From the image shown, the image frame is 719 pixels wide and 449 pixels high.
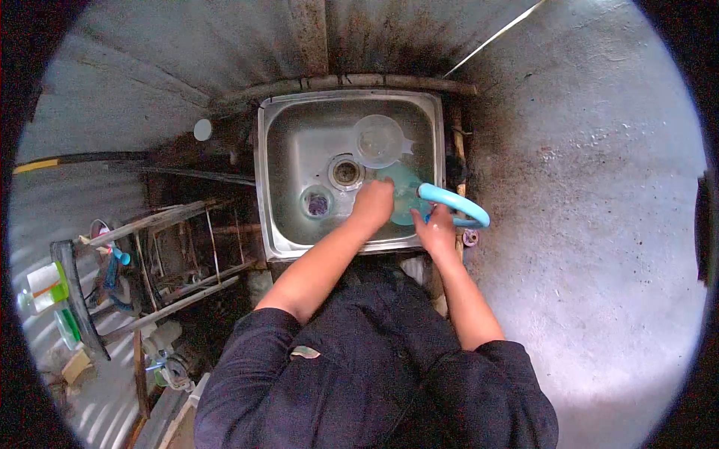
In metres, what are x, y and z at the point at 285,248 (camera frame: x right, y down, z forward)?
(-0.196, 0.049, 0.580)

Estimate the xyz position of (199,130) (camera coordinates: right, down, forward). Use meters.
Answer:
(-0.646, -0.397, 0.692)

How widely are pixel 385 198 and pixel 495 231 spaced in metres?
0.301

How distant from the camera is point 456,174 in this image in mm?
581

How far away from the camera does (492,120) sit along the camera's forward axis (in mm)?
457

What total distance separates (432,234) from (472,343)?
0.231 metres

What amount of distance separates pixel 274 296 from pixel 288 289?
0.079 ft

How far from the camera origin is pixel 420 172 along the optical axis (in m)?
0.599

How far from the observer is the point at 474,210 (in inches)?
13.96

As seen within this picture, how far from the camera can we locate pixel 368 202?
1.429 feet

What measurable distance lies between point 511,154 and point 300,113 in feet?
1.700

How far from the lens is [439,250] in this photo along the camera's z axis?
437 millimetres

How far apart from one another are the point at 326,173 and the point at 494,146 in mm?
468

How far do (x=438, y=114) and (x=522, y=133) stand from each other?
9.55 inches

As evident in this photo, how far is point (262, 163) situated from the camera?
1.713 ft

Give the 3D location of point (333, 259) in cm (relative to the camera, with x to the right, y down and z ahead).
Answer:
(-4.7, 5.1, 39.1)

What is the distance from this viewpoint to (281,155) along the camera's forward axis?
58.2 cm

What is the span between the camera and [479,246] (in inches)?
23.09
